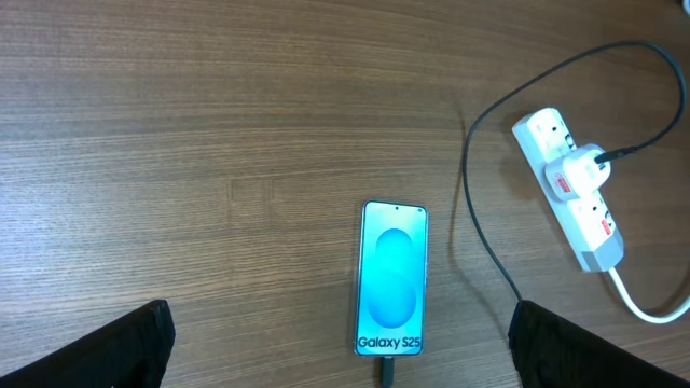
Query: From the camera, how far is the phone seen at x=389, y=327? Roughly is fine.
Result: 33 cm.
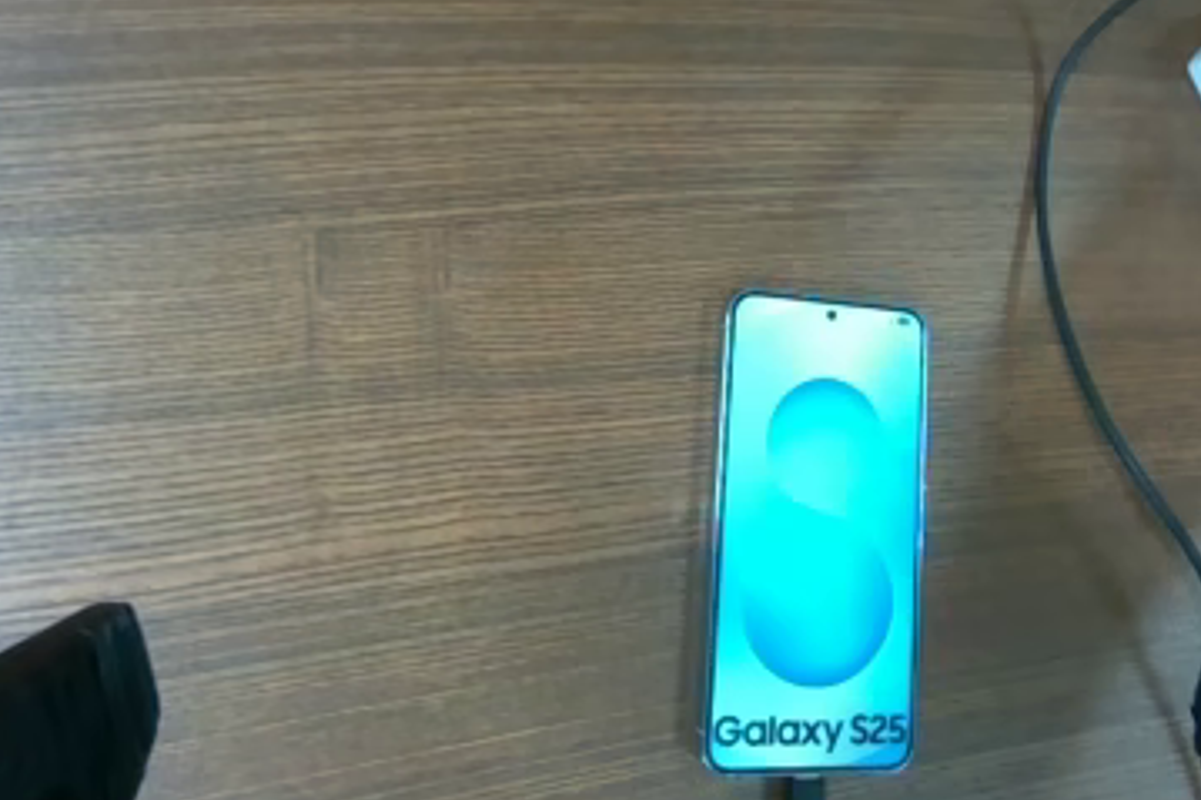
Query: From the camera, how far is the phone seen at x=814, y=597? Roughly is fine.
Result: 34 cm.
